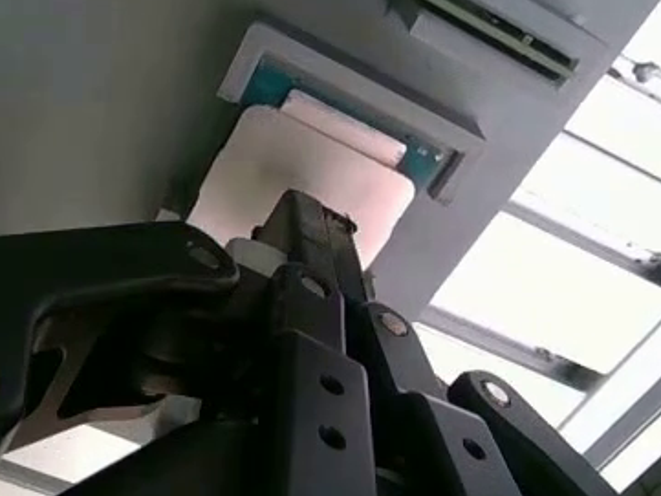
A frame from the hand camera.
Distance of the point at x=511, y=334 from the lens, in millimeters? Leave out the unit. 212
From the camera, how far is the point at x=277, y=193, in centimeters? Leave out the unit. 16.2
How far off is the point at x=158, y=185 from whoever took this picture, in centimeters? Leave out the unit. 17.6
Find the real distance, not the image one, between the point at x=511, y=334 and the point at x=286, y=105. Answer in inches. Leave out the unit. 4.0
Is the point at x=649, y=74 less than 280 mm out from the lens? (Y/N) Y
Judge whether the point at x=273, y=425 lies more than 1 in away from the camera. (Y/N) Y
